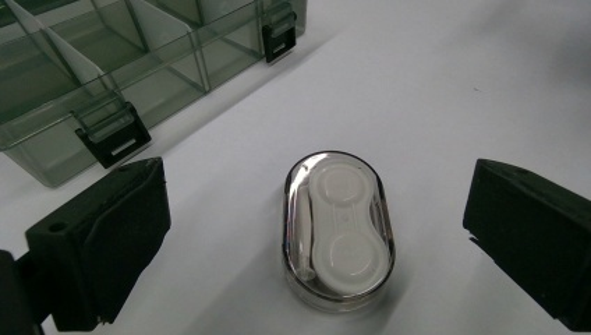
The distance between the lens and the spot at pixel (x=544, y=168) is 15 centimeters.
Seen from the camera, the small oval case at (x=338, y=231) lies at a depth of 11 centimeters.
From the lens, the spot at pixel (x=110, y=278) is about 6 centimeters away.
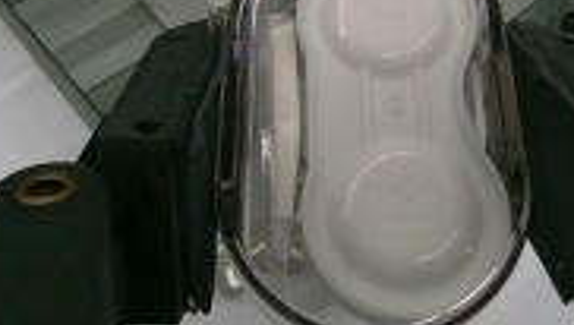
The distance between the lens and the spot at pixel (x=430, y=20) is 9 centimeters.
Seen from the camera, the spot at pixel (x=547, y=115) lies at a depth of 8 centimeters.
From the lens, the spot at pixel (x=67, y=228) is about 7 centimeters away.
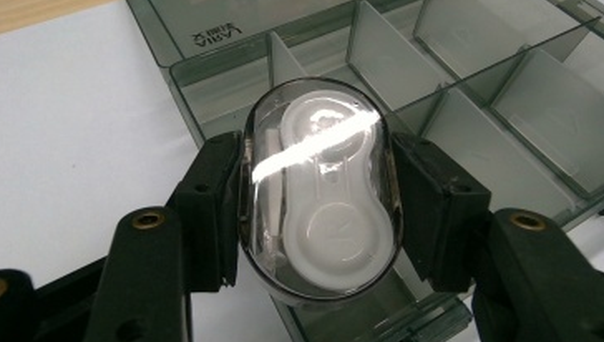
The distance between the lens and the spot at pixel (x=414, y=173) is 9 centimeters.
Seen from the camera, the spot at pixel (x=503, y=191) lies at a depth of 14 centimeters.
From the lens, the spot at pixel (x=38, y=291) is about 6 centimeters away.
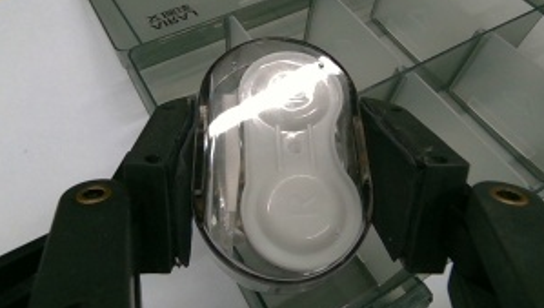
The distance between the lens and the spot at pixel (x=408, y=57) is 22 centimeters.
Seen from the camera, the spot at pixel (x=415, y=168) lies at a depth of 8 centimeters.
From the lens, the spot at pixel (x=430, y=230) is about 8 centimeters away.
